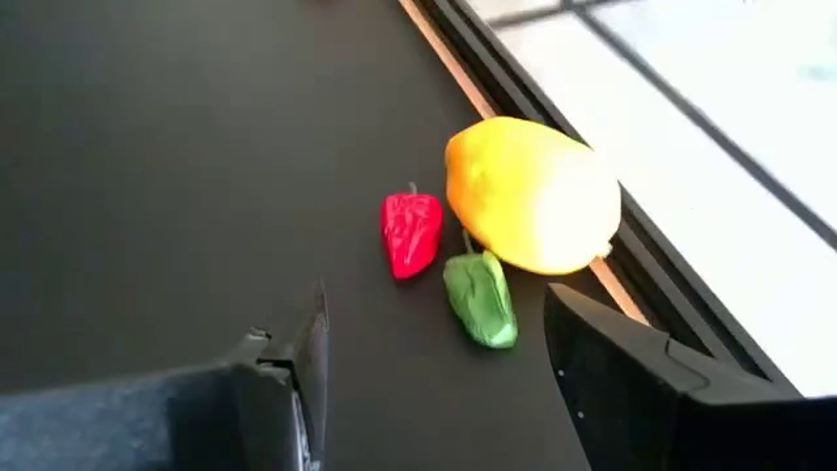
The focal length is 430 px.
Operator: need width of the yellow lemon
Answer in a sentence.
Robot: To fit around the yellow lemon, the fingers should spread 0.072m.
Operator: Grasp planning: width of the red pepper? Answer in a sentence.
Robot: The breadth of the red pepper is about 0.025m.
